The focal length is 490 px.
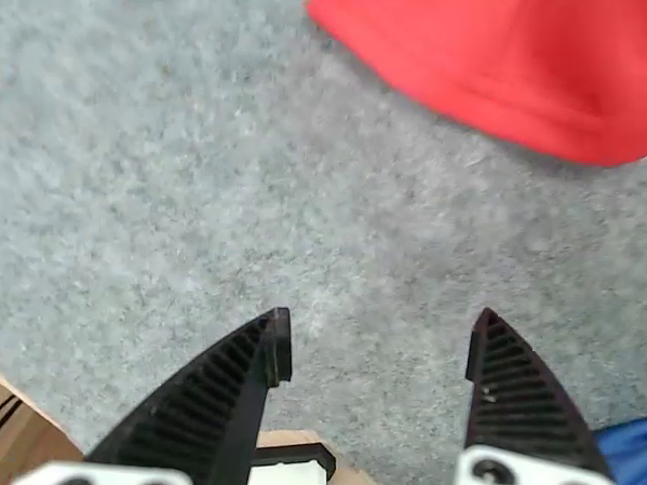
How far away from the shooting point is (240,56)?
17.6 cm

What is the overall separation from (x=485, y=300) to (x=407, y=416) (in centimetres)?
6.7

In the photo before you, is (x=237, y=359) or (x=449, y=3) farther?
(x=449, y=3)

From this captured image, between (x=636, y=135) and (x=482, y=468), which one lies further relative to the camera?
(x=636, y=135)

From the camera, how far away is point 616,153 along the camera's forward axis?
18.1 centimetres

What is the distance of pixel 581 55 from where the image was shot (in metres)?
0.166

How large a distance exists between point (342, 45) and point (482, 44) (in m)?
0.047

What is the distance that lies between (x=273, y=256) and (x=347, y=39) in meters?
0.086

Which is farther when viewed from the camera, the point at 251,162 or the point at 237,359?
the point at 251,162

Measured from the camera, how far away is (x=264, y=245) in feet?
0.650

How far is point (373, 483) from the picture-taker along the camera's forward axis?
0.789ft

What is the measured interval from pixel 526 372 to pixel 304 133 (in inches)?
4.58

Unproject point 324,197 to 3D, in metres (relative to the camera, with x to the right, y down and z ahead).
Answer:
(0.000, -0.018, 0.190)

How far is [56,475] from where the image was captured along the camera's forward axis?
0.238 feet

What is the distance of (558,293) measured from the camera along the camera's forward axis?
0.207 metres

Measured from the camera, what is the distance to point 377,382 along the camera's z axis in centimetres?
22.0

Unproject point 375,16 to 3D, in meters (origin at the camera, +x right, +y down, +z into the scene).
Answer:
(0.017, -0.074, 0.162)
